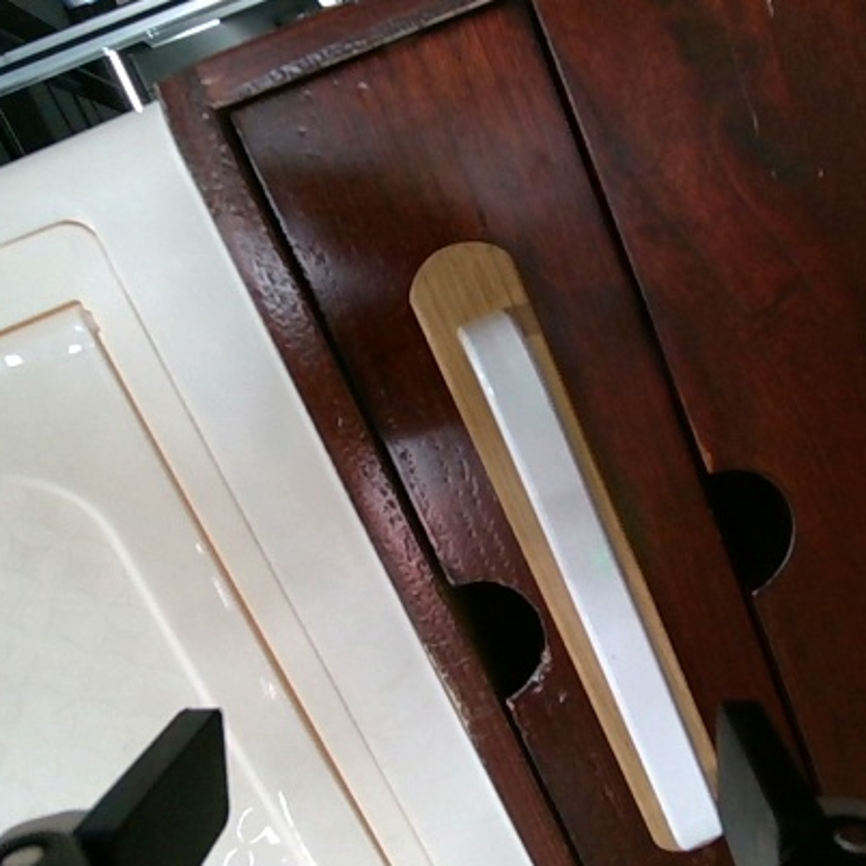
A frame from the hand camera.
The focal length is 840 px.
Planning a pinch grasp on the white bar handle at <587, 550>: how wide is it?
1.4 centimetres
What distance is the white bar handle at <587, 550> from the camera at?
21.0 centimetres
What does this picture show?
A long white bar on a light wooden backing lies across a dark reddish-brown wooden surface with cut-out notches, next to a glossy white basin-like surface, with two black gripper fingers at the bottom.
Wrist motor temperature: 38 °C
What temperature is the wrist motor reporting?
The wrist motor is reporting 38 °C.
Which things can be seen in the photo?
White bar, light wooden backing, dark wood panels, glossy white basin, black gripper fingers
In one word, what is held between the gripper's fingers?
Nothing
